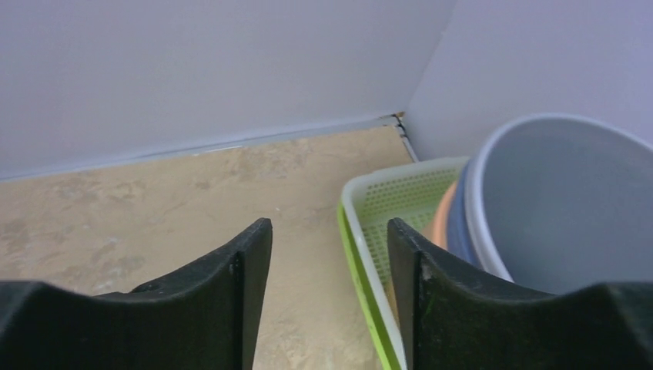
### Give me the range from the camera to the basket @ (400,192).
54.0 centimeters.

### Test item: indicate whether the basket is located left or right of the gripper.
Right.

